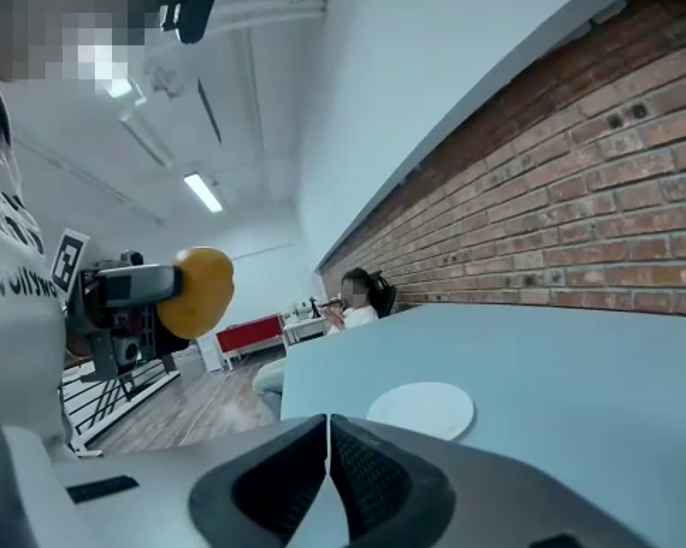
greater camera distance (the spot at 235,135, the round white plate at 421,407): the spot at 235,135
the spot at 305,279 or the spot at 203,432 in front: the spot at 203,432
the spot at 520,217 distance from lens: 0.58 m
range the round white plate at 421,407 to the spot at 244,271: 4.41 m
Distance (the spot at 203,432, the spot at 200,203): 3.95 m
